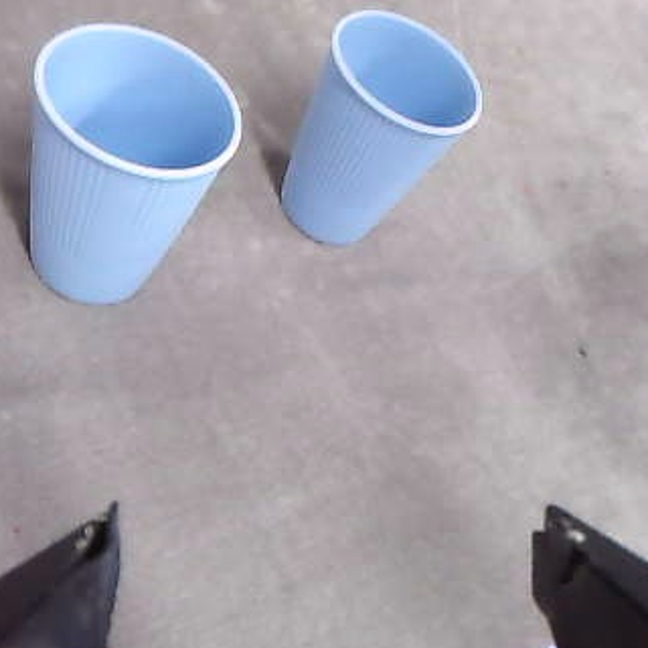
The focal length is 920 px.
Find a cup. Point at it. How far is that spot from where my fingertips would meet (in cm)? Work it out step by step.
Where the fingertips would meet: pixel (327, 541), depth ~ 13.3 cm
Cup: pixel (136, 120), depth ~ 42.2 cm
Forward = object depth - fingertip depth = 42.2 - 13.3 = 28.9 cm
Right of the fingertips ~ -8.8 cm
Down from the fingertips ~ -13.5 cm
Total distance = sqrt(forward**2 + right**2 + down**2) = sqrt(28.9**2 + (-8.8)**2 + (-13.5)**2) = 33.1 cm
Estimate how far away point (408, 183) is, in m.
0.471
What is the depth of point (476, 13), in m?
0.724
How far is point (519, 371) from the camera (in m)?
0.529
